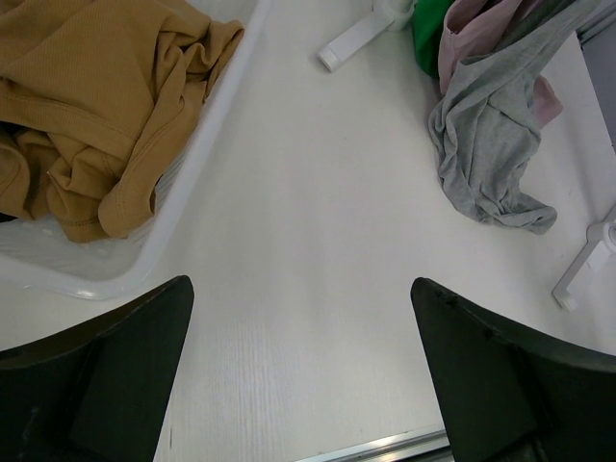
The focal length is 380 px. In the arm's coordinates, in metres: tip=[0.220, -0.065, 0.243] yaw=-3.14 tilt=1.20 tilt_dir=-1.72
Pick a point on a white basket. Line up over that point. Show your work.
White basket: at (41, 269)
Where the gripper would land: (213, 322)
Gap right in the image ~ -0.123 m
Gap up in the image ~ 0.020 m
Image right, in the arm's axes = (cos(yaw), sin(yaw)) = (cos(-3.14), sin(-3.14)) = (-1.000, -0.002)
Image up, in the arm's axes = (-sin(yaw), cos(yaw)) = (0.002, -1.000)
Move = gap right * image right + gap up * image up = -0.123 * (-1.000, -0.002) + 0.020 * (0.002, -1.000) = (0.123, -0.020) m
Target = tip + move = (0.220, -0.065) + (0.123, -0.020) = (0.343, -0.085) m
Distance to move = sqrt(0.123**2 + (-0.020)**2) = 0.125 m
Already lined up (within 0.02 m)? 0.125 >= 0.02, so no
